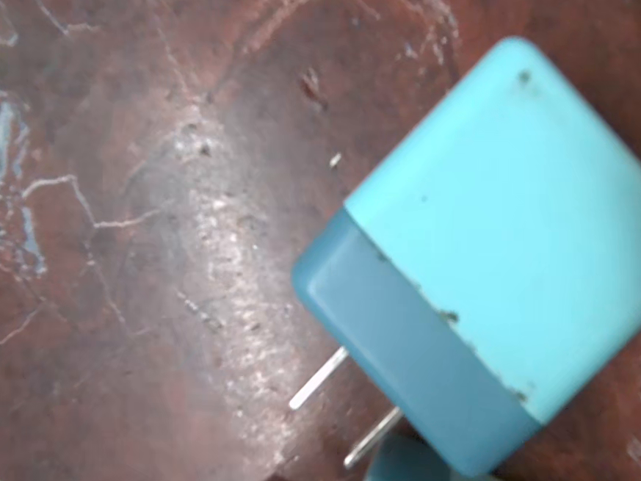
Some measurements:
Q1. Give me the range from the camera to point column 98, row 440. Roughly is fine.
A1. 0.11 metres

Q2. Which is further into the scene, point column 196, row 239 or point column 555, row 34?
A2. point column 196, row 239

Q3. How far away from the viewer does point column 462, row 24 sit? Roughly is fine.
A3. 0.09 metres

Q4. Point column 346, row 5 is how far from the camera? Roughly is fine.
A4. 0.09 metres

Q5. Please report the distance between the lens and point column 22, row 295. Roughly is fine.
A5. 0.12 metres

